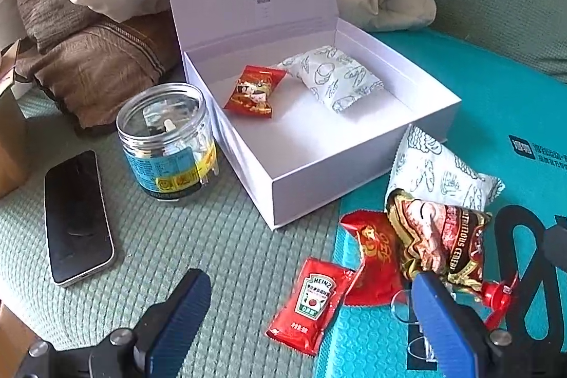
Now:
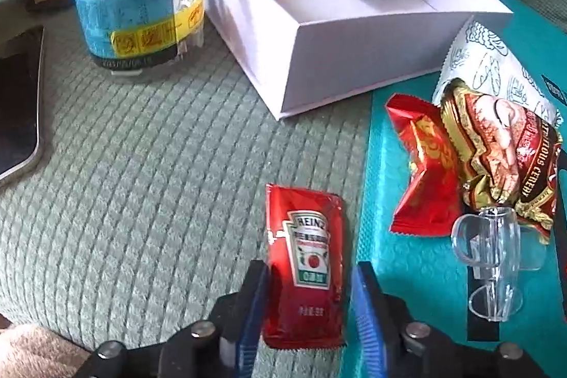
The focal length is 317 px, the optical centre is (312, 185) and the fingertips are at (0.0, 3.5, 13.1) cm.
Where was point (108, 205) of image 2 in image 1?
[168, 291]
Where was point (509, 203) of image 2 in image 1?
[442, 274]
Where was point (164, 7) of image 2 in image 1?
[188, 161]
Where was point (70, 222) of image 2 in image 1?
[143, 301]
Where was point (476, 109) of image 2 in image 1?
[408, 212]
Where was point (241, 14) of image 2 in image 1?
[240, 157]
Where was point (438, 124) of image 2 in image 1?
[379, 228]
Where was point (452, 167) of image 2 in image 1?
[388, 258]
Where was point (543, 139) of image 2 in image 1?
[461, 227]
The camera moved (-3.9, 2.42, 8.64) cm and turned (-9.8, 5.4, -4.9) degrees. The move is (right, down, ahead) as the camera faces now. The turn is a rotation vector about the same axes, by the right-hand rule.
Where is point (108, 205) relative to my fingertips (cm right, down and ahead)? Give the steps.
Match in image 1: (168, 291)
Lens distortion: too large to triangulate
Depth by eye ≈ 12.6 cm
Right of the camera ≈ -9.6 cm
Down from the camera ≈ 1.0 cm
Offset = (right, down, depth) - fingertips = (-9.6, 1.0, 12.6) - (0.0, 3.5, 13.1) = (-9.6, -2.5, -0.5) cm
Is that point where the fingertips would close? no
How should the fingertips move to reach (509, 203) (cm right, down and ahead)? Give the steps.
Match in image 1: (442, 274)
Lens distortion: too large to triangulate
Depth by eye ≈ 14.9 cm
Right of the camera ≈ 10.8 cm
Down from the camera ≈ 1.0 cm
Offset = (right, down, depth) - fingertips = (10.8, 1.0, 14.9) - (0.0, 3.5, 13.1) = (10.8, -2.5, 1.8) cm
Is that point where the fingertips would close? no
